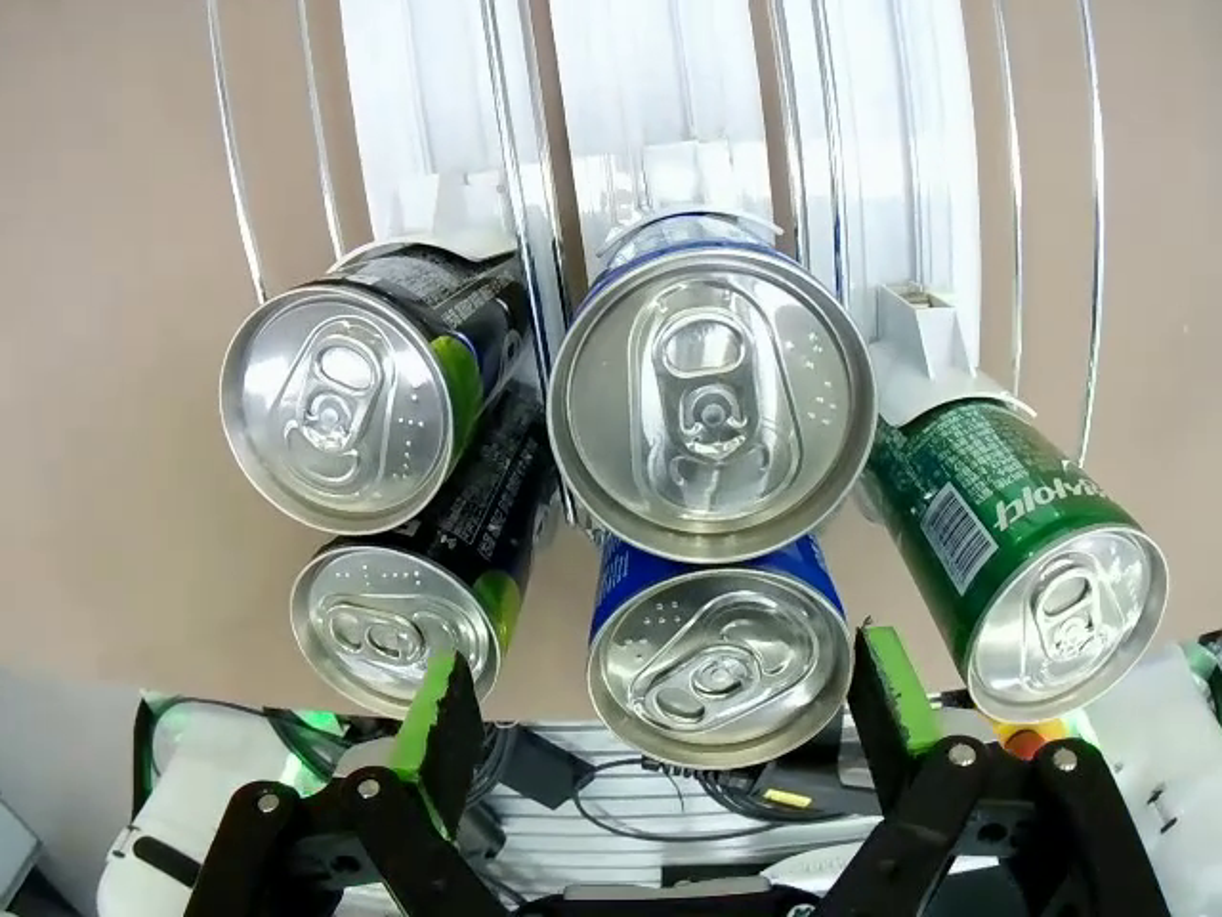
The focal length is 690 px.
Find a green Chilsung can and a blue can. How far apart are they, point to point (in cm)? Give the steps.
Green Chilsung can: at (1041, 581), depth ≈ 11.3 cm
Blue can: at (718, 667), depth ≈ 12.4 cm
Offset across the image ≈ 6.4 cm
Depth offset = 12.4 - 11.3 = 1.1 cm
Straight-line distance = √(offset across the image² + depth offset²) = √(6.4² + 1.1²) = 6.5 cm
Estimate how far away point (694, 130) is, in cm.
20.7
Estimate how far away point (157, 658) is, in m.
0.34
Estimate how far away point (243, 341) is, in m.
0.12
